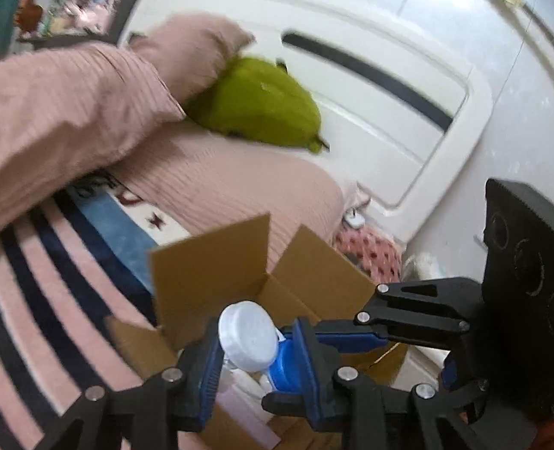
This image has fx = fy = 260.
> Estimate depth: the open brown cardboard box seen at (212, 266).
21.2 centimeters
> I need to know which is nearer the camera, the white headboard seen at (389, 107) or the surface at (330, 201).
The surface at (330, 201)
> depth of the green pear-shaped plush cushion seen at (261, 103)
54.6 centimeters
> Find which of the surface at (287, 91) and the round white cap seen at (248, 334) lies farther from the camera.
The surface at (287, 91)
